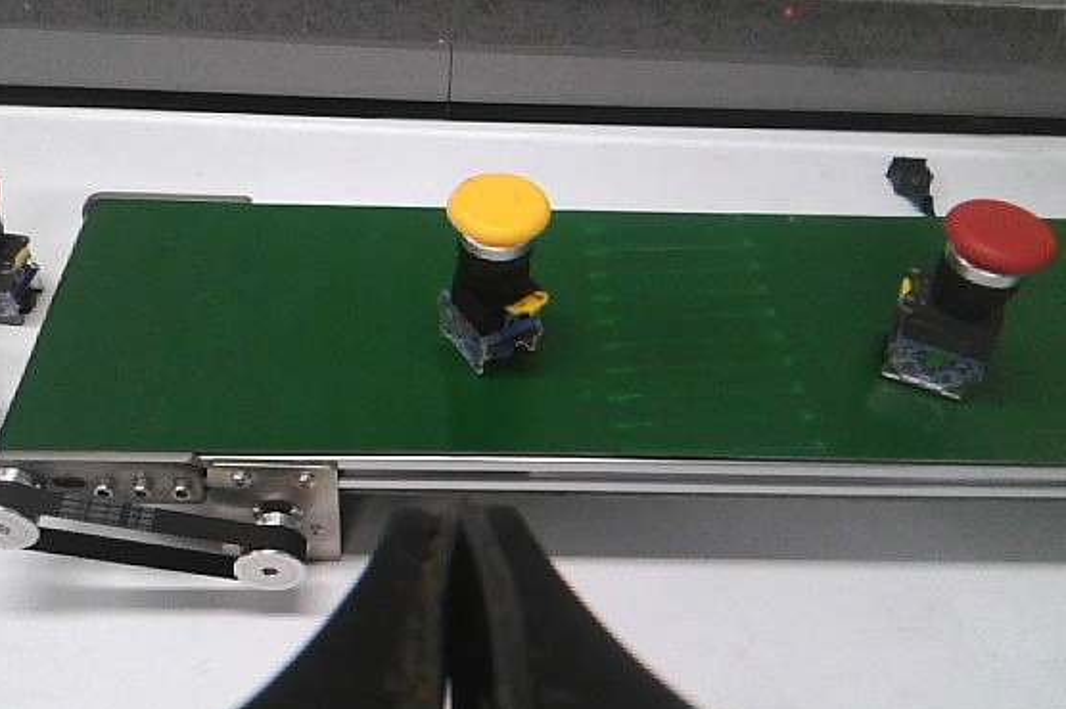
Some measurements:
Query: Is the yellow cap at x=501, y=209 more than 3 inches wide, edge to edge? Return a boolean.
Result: false
